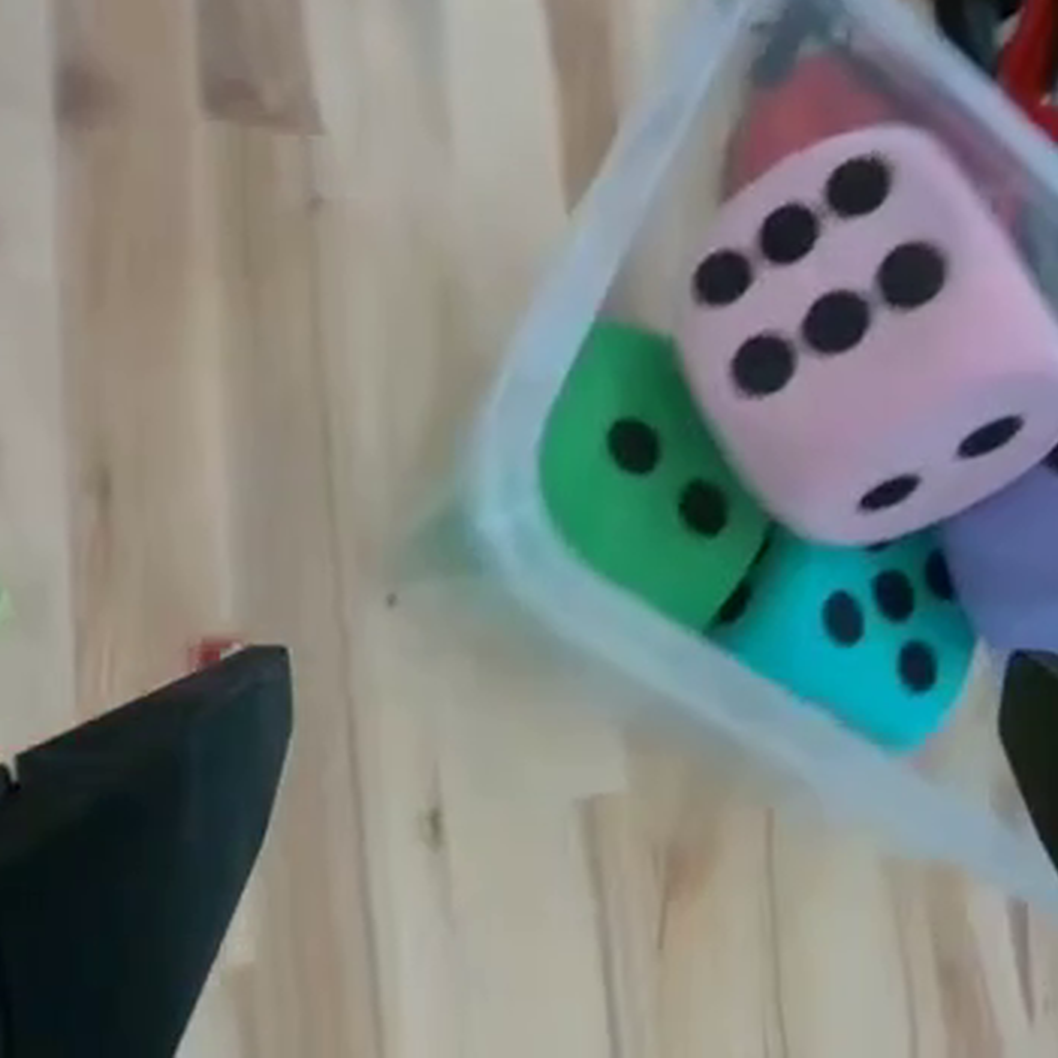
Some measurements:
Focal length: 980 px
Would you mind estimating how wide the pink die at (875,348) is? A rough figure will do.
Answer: 8 cm
